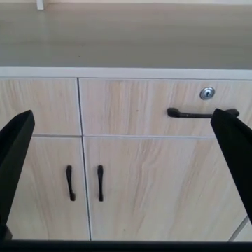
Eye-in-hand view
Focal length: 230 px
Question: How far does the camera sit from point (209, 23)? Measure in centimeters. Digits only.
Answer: 61.2

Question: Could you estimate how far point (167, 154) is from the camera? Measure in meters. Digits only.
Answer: 0.532

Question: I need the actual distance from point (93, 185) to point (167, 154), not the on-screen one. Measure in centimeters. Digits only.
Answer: 20.6

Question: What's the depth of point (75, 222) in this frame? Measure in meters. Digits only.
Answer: 0.701

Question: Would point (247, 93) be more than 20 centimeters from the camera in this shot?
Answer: yes

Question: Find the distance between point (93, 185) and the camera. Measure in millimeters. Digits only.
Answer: 586

